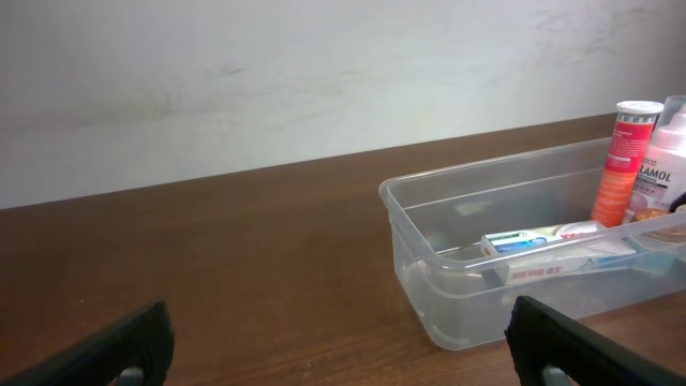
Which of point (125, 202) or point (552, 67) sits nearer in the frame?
point (125, 202)

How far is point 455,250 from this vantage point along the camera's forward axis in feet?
1.253

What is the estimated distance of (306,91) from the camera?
589 mm

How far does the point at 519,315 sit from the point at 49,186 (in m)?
0.730

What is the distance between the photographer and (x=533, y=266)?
243mm

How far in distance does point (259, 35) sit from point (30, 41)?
1.043 feet

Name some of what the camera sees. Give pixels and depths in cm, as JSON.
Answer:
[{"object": "white wall", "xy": [321, 74], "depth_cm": 58.1}]

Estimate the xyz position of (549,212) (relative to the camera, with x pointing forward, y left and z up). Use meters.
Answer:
(0.393, -0.233, -0.021)

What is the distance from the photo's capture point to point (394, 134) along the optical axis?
65.5 cm

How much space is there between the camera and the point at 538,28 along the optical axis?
0.614m

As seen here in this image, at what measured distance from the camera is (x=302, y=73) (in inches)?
22.62

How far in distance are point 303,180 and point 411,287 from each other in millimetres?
303

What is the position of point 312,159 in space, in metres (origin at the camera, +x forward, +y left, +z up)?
(0.646, 0.059, 0.065)

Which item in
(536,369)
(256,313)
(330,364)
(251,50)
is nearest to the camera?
(536,369)

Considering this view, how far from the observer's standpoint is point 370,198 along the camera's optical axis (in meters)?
0.502

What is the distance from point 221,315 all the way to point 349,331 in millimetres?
125

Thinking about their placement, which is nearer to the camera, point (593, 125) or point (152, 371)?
point (152, 371)

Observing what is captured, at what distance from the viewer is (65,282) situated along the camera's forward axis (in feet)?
1.294
